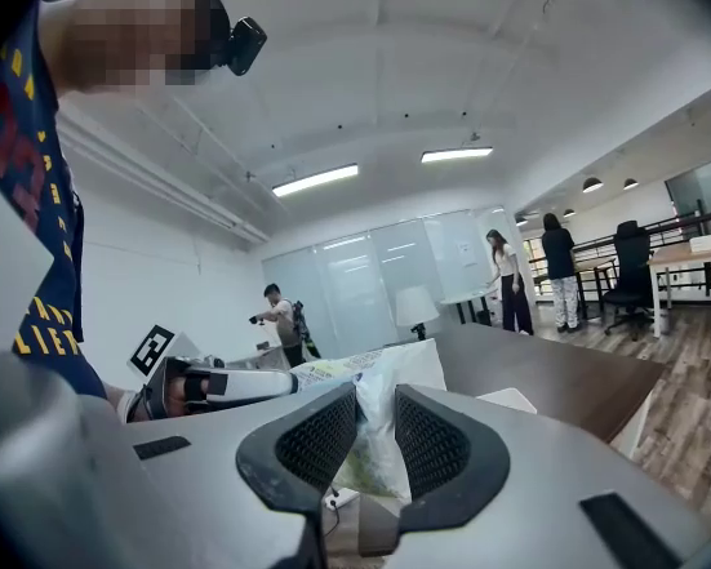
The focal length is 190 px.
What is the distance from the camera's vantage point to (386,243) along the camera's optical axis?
3.497 m

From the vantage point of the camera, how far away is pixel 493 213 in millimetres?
3417

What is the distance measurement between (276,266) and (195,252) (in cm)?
149.2

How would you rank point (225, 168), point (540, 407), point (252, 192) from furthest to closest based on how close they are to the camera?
1. point (252, 192)
2. point (225, 168)
3. point (540, 407)

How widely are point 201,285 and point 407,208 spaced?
3600 millimetres

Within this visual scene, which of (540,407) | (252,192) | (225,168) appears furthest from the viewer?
(252,192)

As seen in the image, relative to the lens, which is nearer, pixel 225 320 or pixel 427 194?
pixel 225 320

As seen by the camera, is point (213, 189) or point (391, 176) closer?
point (213, 189)

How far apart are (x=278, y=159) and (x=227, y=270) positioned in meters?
1.923

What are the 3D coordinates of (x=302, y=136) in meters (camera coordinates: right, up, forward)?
(-0.828, 2.205, 2.488)

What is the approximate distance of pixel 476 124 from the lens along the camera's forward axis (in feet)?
8.113

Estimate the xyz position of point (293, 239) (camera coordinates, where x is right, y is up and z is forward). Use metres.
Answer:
(-1.186, 0.858, 3.624)

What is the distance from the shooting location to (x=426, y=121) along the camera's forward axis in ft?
8.272

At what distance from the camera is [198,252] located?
2356mm

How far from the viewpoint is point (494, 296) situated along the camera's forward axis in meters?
3.134

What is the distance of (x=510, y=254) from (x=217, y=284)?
160.88 inches

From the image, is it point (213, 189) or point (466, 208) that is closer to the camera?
point (213, 189)

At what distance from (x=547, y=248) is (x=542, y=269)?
3.283 metres

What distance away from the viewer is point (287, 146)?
2.597 m

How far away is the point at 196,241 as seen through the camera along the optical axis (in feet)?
7.757

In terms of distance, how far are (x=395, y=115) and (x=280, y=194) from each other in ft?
6.850

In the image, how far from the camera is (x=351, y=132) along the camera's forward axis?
2602mm

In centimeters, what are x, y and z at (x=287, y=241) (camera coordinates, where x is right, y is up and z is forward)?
(-131.4, 81.2, 362.9)
